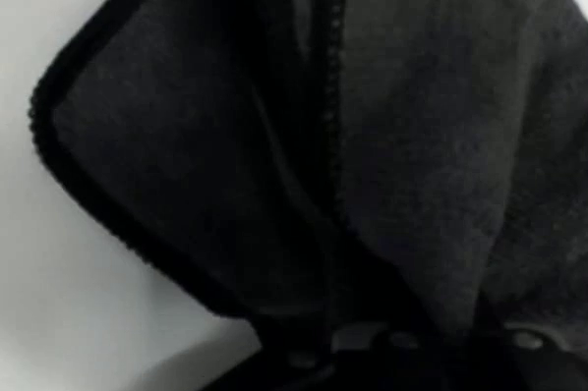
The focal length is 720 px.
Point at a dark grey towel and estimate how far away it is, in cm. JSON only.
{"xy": [342, 118], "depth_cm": 14.0}
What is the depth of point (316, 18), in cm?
14.2
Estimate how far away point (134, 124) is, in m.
0.160
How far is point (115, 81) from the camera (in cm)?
15.9
